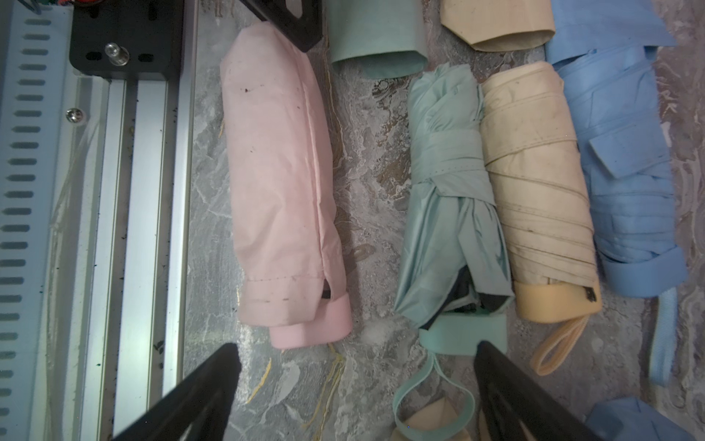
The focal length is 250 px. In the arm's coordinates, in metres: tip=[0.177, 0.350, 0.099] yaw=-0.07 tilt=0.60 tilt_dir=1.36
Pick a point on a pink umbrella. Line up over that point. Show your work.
Pink umbrella: at (317, 323)
Going straight down, the gripper lands at: (344, 317)
Gap right in the image ≈ -0.016 m
Gap up in the image ≈ -0.002 m
Image right, in the arm's axes = (cos(yaw), sin(yaw)) = (cos(-0.07), sin(-0.07)) = (0.998, -0.070)
Image up, in the arm's axes = (-sin(yaw), cos(yaw)) = (0.070, 0.998)
Move = gap right × image right + gap up × image up = -0.016 × (0.998, -0.070) + (-0.002) × (0.070, 0.998) = (-0.016, -0.001) m
Target = tip + move = (0.177, 0.350) + (-0.016, -0.001) = (0.161, 0.349) m
Length of the move = √((-0.016)² + (-0.001)²) = 0.016 m
Lined up before the move (within 0.02 m)? 0.016 < 0.02, so yes
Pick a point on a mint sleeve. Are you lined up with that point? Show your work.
Mint sleeve: at (375, 38)
Going straight down, the gripper lands at: (344, 317)
Gap right in the image ≈ 0.016 m
Gap up in the image ≈ 0.169 m
Image right, in the arm's axes = (cos(yaw), sin(yaw)) = (cos(-0.07), sin(-0.07)) = (0.998, -0.070)
Image up, in the arm's axes = (-sin(yaw), cos(yaw)) = (0.070, 0.998)
Move = gap right × image right + gap up × image up = 0.016 × (0.998, -0.070) + 0.169 × (0.070, 0.998) = (0.028, 0.168) m
Target = tip + move = (0.177, 0.350) + (0.028, 0.168) = (0.205, 0.518) m
Length of the move = √(0.028² + 0.168²) = 0.170 m
Lined up (within 0.02 m)? 0.170 ≥ 0.02, so no
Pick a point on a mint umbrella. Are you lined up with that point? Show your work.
Mint umbrella: at (450, 214)
Going straight down, the gripper lands at: (344, 317)
Gap right in the image ≈ 0.060 m
Gap up in the image ≈ 0.059 m
Image right, in the arm's axes = (cos(yaw), sin(yaw)) = (cos(-0.07), sin(-0.07)) = (0.998, -0.070)
Image up, in the arm's axes = (-sin(yaw), cos(yaw)) = (0.070, 0.998)
Move = gap right × image right + gap up × image up = 0.060 × (0.998, -0.070) + 0.059 × (0.070, 0.998) = (0.064, 0.055) m
Target = tip + move = (0.177, 0.350) + (0.064, 0.055) = (0.241, 0.405) m
Length of the move = √(0.064² + 0.055²) = 0.084 m
Lined up (within 0.02 m)? 0.084 ≥ 0.02, so no
